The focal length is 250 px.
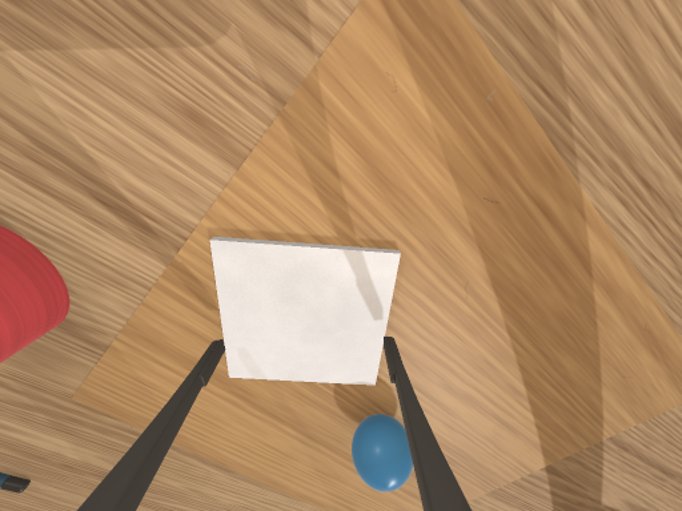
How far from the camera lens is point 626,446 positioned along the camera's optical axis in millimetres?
198

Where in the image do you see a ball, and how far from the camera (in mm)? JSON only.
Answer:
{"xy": [381, 453], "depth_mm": 148}

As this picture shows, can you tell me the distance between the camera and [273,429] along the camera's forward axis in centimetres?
18.8

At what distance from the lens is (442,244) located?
5.03 inches

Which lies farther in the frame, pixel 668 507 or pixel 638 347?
pixel 668 507

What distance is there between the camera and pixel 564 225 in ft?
0.407

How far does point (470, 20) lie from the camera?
0.093 metres

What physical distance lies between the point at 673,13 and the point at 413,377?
19.6cm

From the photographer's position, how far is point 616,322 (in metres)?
0.148

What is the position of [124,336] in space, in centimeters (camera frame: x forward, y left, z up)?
(15.1, 12.9, -4.8)

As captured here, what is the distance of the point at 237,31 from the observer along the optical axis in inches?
3.68

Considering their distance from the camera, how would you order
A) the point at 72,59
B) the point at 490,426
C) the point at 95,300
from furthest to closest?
the point at 490,426, the point at 95,300, the point at 72,59

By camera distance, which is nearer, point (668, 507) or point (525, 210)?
point (525, 210)

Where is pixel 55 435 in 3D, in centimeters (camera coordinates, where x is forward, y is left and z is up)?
(19.1, 21.4, -13.5)

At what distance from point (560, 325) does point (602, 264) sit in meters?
0.041

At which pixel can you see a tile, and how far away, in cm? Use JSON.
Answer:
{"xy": [303, 309], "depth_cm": 13.8}

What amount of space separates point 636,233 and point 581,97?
76mm

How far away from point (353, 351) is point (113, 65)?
0.169 metres

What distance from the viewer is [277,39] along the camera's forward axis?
0.310 ft
